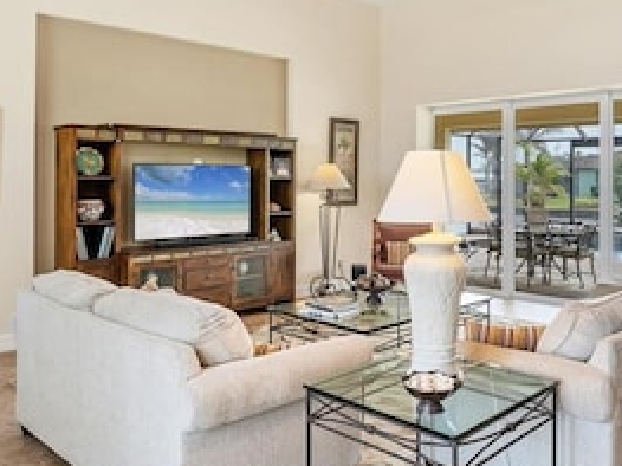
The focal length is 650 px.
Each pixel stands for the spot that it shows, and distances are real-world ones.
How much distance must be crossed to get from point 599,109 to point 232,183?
11.9ft

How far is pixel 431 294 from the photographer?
237cm

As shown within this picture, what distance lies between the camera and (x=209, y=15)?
20.5ft

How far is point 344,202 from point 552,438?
513cm

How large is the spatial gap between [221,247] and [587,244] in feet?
11.7

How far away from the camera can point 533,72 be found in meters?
6.19

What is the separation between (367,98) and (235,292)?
9.42ft

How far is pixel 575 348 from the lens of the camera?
8.19ft

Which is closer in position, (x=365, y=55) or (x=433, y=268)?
(x=433, y=268)

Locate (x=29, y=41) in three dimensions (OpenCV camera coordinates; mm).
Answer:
(-2147, -1515, 5295)

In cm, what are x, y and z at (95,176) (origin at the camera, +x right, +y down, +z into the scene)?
(-171, -49, 557)

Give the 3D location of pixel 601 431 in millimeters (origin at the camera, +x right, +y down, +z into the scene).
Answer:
(1077, 724, 2355)

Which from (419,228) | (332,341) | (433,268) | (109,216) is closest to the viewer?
(433,268)

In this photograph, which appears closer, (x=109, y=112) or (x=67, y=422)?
(x=67, y=422)

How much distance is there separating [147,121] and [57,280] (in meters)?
3.04

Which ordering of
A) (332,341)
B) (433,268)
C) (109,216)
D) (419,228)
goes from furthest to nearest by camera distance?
1. (419,228)
2. (109,216)
3. (332,341)
4. (433,268)

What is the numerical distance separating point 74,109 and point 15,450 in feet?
10.4

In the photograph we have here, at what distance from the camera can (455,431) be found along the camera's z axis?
6.55 feet

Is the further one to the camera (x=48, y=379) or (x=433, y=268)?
(x=48, y=379)

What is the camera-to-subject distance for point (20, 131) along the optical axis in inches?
210

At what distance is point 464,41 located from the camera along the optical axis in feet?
22.2

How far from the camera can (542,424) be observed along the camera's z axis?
7.84 ft

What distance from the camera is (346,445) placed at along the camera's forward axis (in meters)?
3.00
